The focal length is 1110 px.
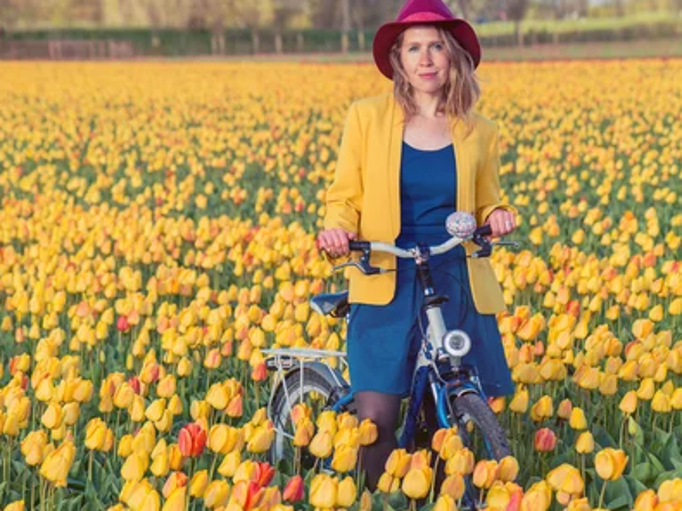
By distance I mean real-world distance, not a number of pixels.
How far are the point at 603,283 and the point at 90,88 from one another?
23142 mm

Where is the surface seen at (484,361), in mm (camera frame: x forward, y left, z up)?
(3727, -482, -358)

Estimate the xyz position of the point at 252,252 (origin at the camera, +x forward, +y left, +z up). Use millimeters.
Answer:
(7324, 574, 16)

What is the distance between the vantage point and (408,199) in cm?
376

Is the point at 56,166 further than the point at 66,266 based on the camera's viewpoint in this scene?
Yes

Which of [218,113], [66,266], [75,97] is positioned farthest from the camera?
[75,97]

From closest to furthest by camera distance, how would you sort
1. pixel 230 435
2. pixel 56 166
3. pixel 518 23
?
1. pixel 230 435
2. pixel 56 166
3. pixel 518 23

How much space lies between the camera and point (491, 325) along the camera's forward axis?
378 centimetres

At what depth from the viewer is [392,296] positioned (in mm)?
3668

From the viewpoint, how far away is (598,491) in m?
3.86

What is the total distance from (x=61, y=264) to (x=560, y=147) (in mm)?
7509

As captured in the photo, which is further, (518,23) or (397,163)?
(518,23)

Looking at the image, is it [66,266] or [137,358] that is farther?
[66,266]

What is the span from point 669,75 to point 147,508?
78.9ft

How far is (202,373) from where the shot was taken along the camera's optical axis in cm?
545

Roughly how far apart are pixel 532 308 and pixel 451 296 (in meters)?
2.84

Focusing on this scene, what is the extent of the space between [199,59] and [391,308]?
52139mm

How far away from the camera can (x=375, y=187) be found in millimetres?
3719

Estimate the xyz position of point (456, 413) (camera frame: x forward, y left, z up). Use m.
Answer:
(3.44, -0.36, -0.49)

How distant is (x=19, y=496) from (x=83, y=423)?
0.92 metres

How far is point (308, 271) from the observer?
23.1ft

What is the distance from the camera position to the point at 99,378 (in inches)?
212

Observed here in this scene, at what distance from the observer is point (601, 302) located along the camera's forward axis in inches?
242
